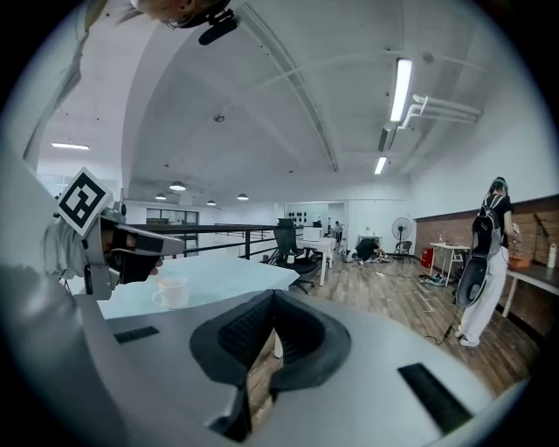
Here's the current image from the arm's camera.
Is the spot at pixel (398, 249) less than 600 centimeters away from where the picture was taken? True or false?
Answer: true
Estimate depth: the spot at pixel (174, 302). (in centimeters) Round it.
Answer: about 31 centimeters
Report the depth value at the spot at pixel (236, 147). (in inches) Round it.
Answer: about 139 inches
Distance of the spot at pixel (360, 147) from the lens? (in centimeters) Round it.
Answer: about 317 centimeters
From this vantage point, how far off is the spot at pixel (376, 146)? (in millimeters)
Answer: about 2887 millimeters
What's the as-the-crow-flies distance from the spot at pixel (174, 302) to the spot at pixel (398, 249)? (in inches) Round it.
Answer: about 209 inches
